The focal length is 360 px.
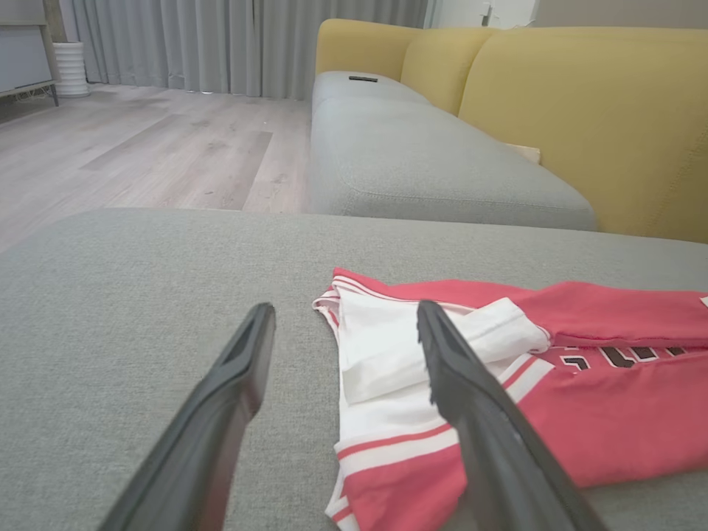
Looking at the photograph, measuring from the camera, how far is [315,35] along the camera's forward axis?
3280 millimetres

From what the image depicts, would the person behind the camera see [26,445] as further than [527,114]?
No

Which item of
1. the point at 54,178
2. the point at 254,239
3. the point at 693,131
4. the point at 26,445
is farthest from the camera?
the point at 54,178

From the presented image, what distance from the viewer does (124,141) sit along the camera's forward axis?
1.835 meters

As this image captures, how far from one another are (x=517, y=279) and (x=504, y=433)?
0.314 meters

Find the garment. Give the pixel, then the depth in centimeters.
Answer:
(646,420), 20.6 centimeters

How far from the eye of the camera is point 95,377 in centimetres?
21.1

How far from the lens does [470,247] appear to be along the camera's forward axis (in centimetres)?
40.4

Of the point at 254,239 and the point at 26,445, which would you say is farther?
the point at 254,239

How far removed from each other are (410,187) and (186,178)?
3.859 feet

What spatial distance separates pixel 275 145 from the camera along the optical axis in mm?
2066

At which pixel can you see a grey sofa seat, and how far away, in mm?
(425,162), 753 mm

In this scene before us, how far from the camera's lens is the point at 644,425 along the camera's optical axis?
20.3cm

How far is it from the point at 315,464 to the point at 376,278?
0.573 ft

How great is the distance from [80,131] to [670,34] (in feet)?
8.099

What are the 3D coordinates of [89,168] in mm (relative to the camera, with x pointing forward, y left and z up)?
(1473, 1114, 410)

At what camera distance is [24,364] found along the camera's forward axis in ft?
0.704

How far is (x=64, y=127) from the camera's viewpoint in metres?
1.950

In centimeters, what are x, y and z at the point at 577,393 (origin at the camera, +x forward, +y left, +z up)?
(21.5, -13.5, -7.7)
